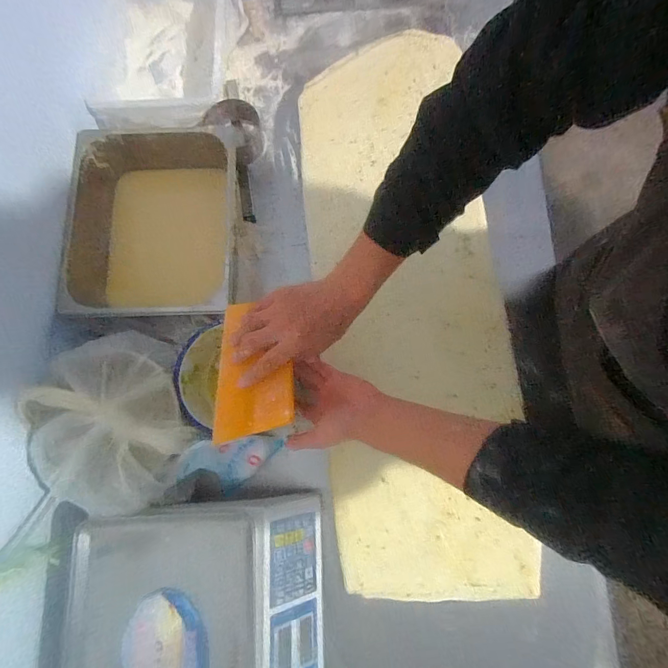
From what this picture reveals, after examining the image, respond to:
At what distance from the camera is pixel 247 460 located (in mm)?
563

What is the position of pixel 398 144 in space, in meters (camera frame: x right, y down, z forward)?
(0.122, -0.359, 0.705)

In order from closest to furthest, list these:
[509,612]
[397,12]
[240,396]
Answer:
1. [240,396]
2. [509,612]
3. [397,12]

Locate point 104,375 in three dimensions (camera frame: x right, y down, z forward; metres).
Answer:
(-0.303, 0.054, 0.491)

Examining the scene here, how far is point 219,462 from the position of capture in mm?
544

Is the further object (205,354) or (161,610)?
(205,354)

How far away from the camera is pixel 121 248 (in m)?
0.70

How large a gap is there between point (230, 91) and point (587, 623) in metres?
1.14

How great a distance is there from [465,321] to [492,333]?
49 mm

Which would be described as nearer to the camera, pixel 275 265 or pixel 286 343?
pixel 286 343

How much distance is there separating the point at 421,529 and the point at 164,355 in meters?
0.48

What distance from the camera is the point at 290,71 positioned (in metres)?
0.76

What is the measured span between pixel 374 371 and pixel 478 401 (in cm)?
17.7

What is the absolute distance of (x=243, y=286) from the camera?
0.66 meters

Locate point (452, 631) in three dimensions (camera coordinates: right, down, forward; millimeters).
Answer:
(198, 497, 619)

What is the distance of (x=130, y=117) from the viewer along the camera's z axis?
0.68 m

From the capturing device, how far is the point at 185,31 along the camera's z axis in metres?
0.75

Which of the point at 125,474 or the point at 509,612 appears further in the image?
the point at 509,612

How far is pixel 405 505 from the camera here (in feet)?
1.91

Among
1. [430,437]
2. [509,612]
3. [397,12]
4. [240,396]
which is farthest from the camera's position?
[397,12]

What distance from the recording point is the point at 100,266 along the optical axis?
66.6 cm

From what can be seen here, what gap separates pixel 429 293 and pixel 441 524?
0.38 m

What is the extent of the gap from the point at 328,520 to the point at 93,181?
0.76 metres
